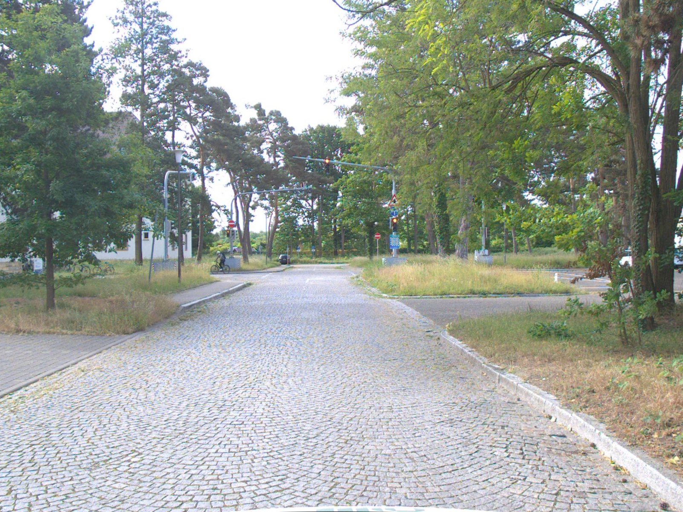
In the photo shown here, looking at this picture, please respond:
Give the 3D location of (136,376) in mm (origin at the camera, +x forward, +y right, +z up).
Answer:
(8905, -2655, -1486)

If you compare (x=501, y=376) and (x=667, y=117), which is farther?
(x=667, y=117)

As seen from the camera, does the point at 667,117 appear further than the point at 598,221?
Yes

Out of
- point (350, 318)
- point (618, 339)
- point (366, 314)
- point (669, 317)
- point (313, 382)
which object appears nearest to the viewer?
point (313, 382)

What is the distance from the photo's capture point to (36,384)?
29.7ft

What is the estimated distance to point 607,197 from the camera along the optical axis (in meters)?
9.12

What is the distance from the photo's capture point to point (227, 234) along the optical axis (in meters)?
60.3

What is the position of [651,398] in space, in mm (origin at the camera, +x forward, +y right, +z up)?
(5947, 2660, -1166)

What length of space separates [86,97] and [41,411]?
10.5 m

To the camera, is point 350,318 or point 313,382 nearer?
point 313,382

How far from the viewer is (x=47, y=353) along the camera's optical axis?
11.5 metres

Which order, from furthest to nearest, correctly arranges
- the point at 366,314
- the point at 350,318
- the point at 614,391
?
the point at 366,314, the point at 350,318, the point at 614,391

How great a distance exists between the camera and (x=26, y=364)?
406 inches

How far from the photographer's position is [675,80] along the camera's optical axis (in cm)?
1067

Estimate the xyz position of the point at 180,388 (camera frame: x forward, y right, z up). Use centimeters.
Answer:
(791, -185, -145)

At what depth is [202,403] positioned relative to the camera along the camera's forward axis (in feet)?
23.3

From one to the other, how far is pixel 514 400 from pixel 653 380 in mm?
1404

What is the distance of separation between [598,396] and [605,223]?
3571 mm

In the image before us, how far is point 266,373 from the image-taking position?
873cm

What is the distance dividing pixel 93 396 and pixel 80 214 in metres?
9.46

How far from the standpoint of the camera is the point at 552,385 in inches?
292

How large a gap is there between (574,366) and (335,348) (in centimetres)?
415

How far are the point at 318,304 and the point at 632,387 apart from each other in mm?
14164
